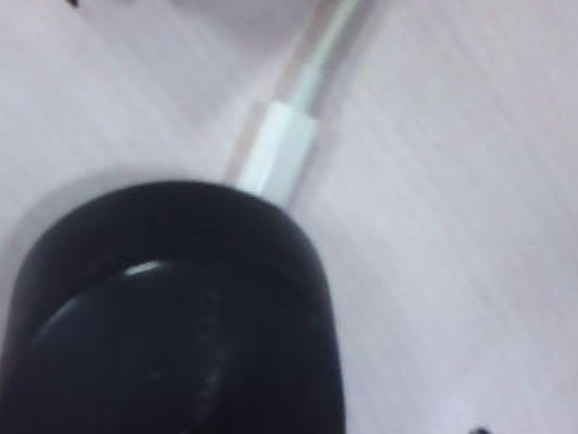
The estimated depth of the surface at (251, 304) from the camera is 10.1 cm.
The photo places the surface at (129, 279) at a depth of 9.6 cm.
The camera depth at the surface at (169, 183) is 11.2 cm.
